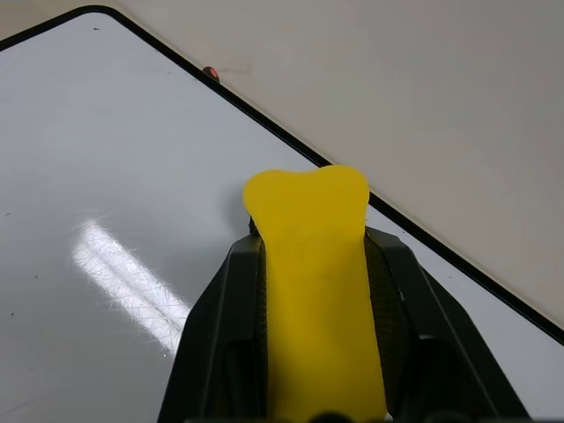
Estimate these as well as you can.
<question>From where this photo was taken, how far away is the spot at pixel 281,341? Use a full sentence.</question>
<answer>Along the camera's viewing axis, the spot at pixel 281,341 is 8.2 cm out.</answer>
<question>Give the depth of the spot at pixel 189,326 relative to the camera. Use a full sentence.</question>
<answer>The spot at pixel 189,326 has a depth from the camera of 6.5 cm.</answer>
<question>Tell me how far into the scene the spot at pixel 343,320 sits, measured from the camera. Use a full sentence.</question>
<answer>From the viewpoint of this photo, the spot at pixel 343,320 is 8.4 cm away.</answer>
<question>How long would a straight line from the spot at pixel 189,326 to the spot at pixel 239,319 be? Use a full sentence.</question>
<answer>In the real scene, the spot at pixel 189,326 and the spot at pixel 239,319 are separated by 1.0 cm, point to point.</answer>
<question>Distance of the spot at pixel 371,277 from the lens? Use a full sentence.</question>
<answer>In camera coordinates, the spot at pixel 371,277 has a depth of 8.7 cm.</answer>
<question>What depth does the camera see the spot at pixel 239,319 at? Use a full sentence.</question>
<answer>Measured from the camera, the spot at pixel 239,319 is 6.4 cm away.</answer>
